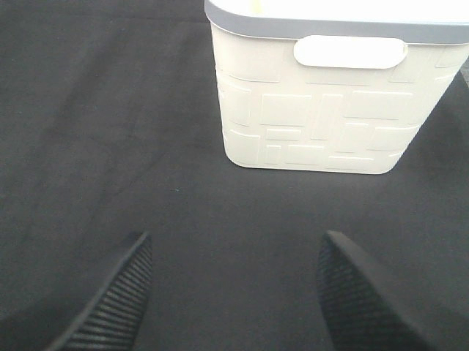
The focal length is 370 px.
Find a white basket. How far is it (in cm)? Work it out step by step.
Pixel: (322, 110)
Opposite edges: (218, 87), (448, 87)
Span in the image = 448 - 218 = 230 px
True span: about 21.7 cm
Distance = focal length * true span / span in the image = 370 * 21.7 / 230 = 34.9 cm
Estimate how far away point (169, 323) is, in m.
0.33
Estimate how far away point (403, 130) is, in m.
0.39
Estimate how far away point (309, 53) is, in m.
0.31
